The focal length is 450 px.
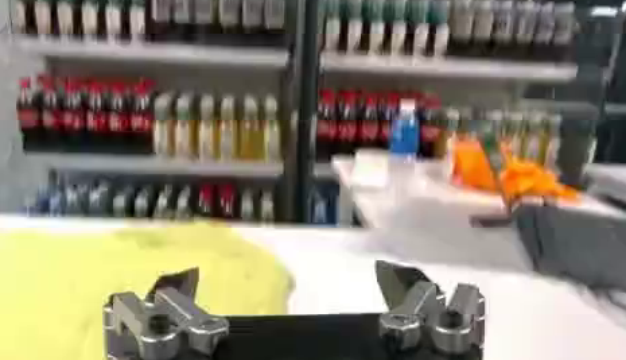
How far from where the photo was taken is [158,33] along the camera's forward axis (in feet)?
4.65

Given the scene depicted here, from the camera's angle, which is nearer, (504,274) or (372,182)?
(504,274)

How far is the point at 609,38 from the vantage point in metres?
1.48

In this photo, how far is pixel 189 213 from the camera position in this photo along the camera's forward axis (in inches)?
58.95

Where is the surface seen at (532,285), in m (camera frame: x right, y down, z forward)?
(0.308, 0.148, 0.650)

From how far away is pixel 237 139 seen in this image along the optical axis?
4.869 feet

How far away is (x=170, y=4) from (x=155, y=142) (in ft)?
1.44

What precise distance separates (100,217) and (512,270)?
128.6 centimetres

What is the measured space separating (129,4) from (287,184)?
0.76m

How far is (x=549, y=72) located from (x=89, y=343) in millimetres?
1627

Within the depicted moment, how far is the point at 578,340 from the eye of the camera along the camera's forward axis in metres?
0.52

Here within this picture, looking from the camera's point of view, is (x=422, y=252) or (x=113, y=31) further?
(x=113, y=31)

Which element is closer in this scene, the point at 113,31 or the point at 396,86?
the point at 113,31

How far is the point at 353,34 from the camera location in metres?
1.48

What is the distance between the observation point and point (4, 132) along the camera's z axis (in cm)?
176.1

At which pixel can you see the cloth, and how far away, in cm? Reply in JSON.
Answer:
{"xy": [32, 310], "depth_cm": 46.9}

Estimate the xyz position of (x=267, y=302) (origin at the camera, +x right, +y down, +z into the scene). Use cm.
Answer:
(-5.6, 14.8, 53.5)

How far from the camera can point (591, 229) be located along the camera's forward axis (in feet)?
2.79
